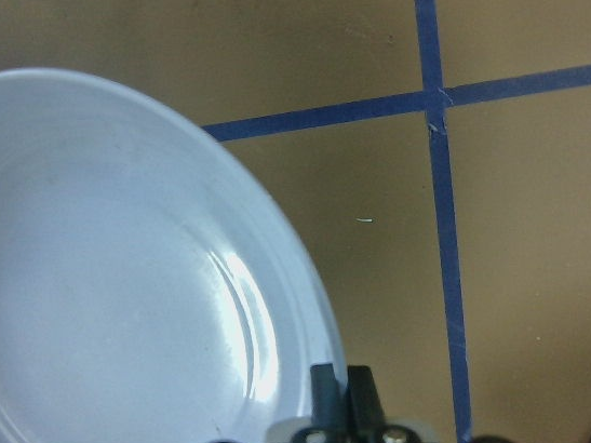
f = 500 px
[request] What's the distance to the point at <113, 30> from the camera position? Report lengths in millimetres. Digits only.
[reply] 262
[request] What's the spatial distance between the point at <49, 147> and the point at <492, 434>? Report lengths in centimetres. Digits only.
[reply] 28.2
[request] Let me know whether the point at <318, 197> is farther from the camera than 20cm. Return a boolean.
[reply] True
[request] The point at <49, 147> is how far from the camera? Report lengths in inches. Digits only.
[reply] 6.9
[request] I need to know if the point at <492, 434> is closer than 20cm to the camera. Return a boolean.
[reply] False
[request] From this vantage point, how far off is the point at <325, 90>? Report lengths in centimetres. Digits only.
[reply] 25.9
